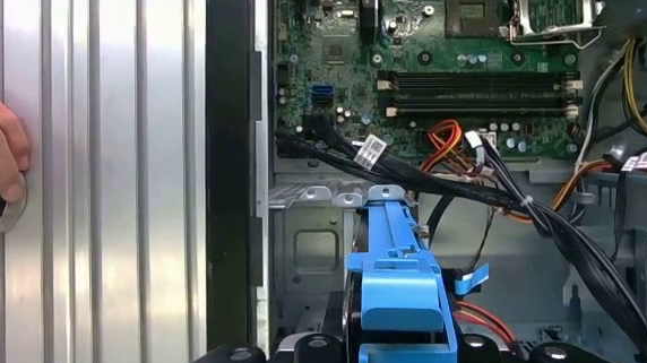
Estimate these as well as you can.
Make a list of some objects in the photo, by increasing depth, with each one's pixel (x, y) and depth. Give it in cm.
yellow cable: [457, 135]; 29.7 cm
red cable: [448, 126]; 31.5 cm

